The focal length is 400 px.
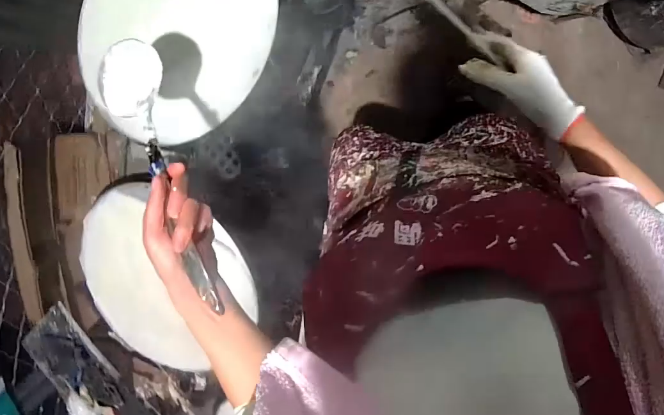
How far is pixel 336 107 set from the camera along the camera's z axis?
1.307 meters

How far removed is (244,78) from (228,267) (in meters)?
0.298

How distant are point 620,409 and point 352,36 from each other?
4.164ft

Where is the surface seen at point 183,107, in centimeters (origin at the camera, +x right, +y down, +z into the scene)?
(-23.3, -14.5, 56.3)

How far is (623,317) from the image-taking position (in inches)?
7.13

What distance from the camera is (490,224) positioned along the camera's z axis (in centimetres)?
28.3

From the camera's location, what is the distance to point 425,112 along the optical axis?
1243 mm

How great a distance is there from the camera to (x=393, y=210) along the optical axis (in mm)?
371

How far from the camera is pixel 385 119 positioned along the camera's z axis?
1329mm

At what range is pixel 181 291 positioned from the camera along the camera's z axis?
37.3 centimetres

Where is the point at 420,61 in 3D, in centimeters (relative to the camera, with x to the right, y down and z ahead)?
(28.5, -48.3, 121.8)

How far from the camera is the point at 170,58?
538mm

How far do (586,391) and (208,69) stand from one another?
0.583 meters

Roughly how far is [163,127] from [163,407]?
0.850m

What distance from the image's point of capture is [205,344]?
39.9 cm

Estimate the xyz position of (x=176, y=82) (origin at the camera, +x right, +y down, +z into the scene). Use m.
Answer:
(-0.245, -0.181, 0.549)

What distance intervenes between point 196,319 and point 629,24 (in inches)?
55.54
